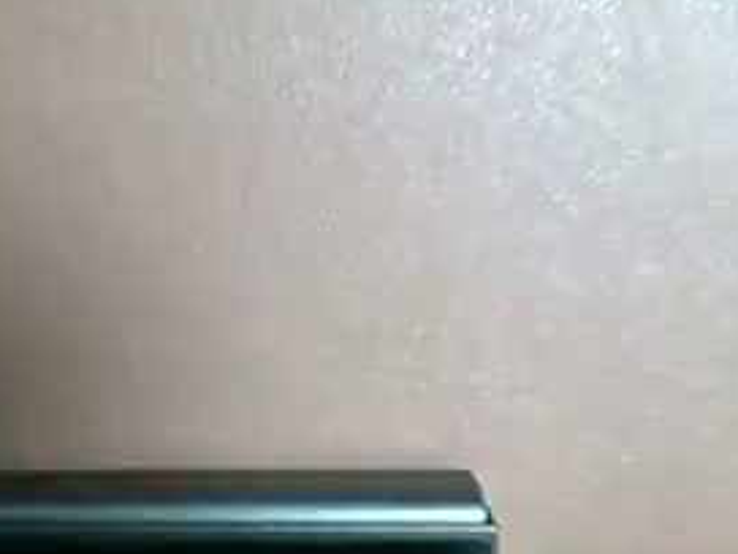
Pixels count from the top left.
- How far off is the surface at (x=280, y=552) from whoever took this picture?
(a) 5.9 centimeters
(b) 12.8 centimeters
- b
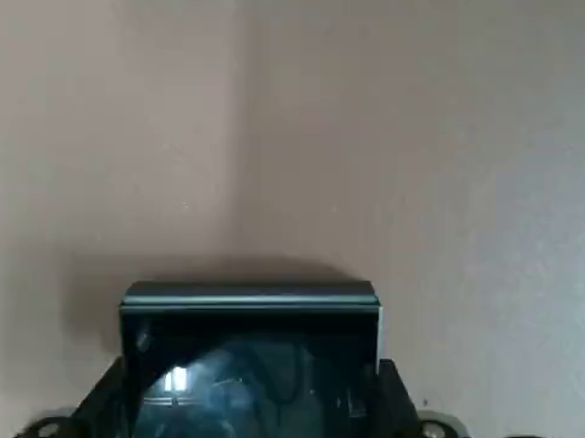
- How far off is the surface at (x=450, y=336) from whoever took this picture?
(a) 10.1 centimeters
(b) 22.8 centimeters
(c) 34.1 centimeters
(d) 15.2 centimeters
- d
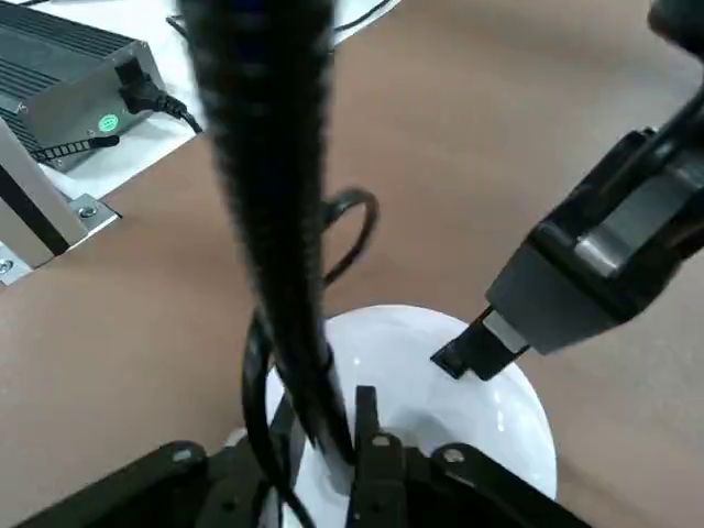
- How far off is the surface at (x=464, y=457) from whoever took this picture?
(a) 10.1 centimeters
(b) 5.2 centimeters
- a
